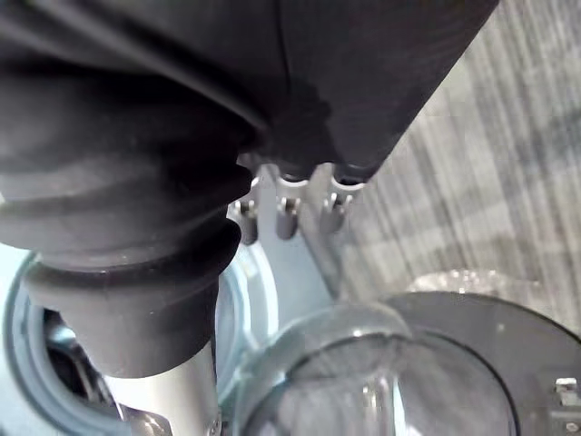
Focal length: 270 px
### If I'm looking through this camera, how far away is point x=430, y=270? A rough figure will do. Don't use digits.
sixty-nine centimetres

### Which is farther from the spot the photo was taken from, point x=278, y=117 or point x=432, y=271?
point x=432, y=271

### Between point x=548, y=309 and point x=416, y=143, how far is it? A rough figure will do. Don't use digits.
forty-six centimetres

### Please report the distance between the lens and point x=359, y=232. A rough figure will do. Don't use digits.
seventy-four centimetres

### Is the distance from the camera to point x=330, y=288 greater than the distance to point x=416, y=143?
yes

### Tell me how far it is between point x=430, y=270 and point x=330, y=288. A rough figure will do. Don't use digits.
twenty-five centimetres

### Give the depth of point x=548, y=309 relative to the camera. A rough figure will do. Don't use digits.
fifty-nine centimetres

